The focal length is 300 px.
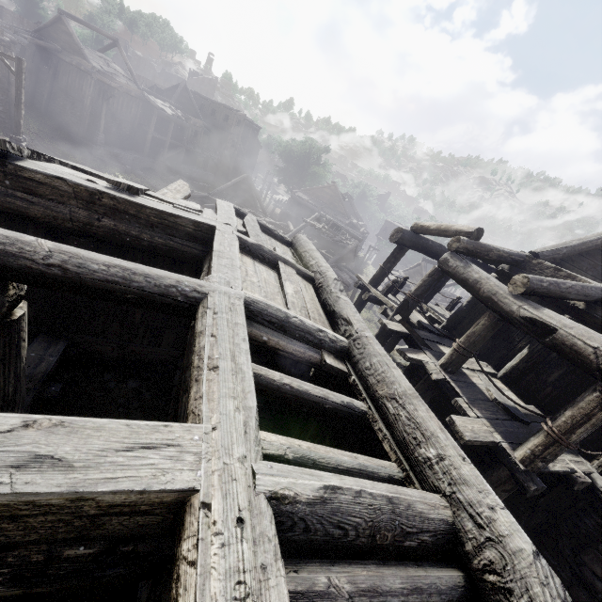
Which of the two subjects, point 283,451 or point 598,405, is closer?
point 283,451

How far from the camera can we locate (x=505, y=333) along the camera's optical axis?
26.9 ft

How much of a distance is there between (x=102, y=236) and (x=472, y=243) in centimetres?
821

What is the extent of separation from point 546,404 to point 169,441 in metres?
8.33

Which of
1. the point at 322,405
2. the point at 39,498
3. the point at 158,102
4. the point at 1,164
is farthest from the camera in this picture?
the point at 158,102

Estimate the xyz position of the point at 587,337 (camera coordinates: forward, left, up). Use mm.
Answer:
(4762, -4531, -573)

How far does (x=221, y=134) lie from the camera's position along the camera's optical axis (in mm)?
43406

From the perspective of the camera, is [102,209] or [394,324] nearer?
[102,209]

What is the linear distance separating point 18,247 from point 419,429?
4003mm

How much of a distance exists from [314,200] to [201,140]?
1704 centimetres

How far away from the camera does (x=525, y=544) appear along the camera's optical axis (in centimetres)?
215

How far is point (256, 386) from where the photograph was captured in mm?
2832

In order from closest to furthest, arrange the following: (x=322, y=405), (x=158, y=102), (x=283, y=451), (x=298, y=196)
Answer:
(x=283, y=451) → (x=322, y=405) → (x=158, y=102) → (x=298, y=196)

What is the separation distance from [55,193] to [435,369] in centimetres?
780

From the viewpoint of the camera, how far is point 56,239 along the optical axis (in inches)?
192

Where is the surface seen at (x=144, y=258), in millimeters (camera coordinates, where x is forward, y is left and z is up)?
(5348, 2782, 760)

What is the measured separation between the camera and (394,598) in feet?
5.97

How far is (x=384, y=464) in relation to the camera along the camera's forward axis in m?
2.82

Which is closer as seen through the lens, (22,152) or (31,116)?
(22,152)

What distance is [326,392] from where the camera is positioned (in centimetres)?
327

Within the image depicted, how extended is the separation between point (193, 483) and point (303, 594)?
2.60ft

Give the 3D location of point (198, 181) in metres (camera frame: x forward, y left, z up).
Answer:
(38.69, 13.12, 15.41)

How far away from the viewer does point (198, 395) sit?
81.6 inches
